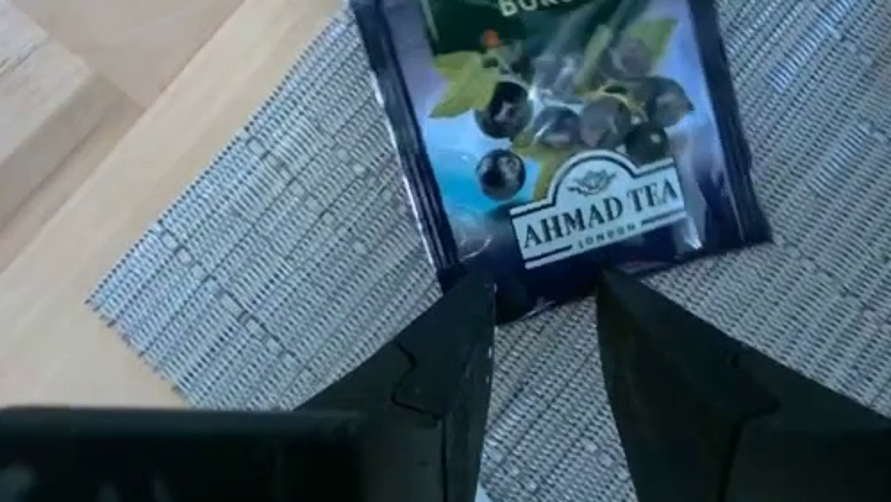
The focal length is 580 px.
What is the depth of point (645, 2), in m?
0.113
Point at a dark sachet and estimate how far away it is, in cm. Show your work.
Position in the image: (547, 49)
Edge pixels: (393, 135), (718, 34)
Apparent size = √((718 − 393)² + (135 − 34)²) = 340 px
Actual size ≈ 6.9 cm
Distance from the camera = focal length × actual size ÷ apparent size = 580 × 6.9 ÷ 340 = 11.8 cm
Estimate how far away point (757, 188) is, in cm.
12.0
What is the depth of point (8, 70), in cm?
11.4
